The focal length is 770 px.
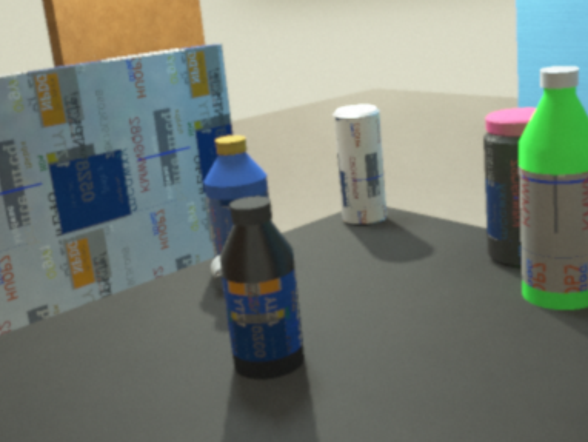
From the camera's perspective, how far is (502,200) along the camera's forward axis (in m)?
0.706

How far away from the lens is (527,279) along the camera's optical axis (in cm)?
64.9

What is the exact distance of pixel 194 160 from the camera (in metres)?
1.160

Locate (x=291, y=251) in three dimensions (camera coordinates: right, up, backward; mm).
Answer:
(-2, -23, -570)

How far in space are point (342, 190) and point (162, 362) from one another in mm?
345

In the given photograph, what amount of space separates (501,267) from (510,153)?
0.115m

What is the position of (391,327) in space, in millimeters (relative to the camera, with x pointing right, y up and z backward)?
(81, -88, -636)

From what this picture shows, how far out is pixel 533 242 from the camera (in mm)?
629

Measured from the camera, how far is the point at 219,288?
73.7 cm

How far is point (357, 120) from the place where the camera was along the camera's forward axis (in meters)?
0.849

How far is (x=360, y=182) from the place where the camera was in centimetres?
87.1

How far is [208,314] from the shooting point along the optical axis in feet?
2.299

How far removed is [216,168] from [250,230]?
0.749 feet

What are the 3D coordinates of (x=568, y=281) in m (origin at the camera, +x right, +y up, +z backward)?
(0.226, -0.050, -0.622)

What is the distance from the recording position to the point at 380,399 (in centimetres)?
53.3
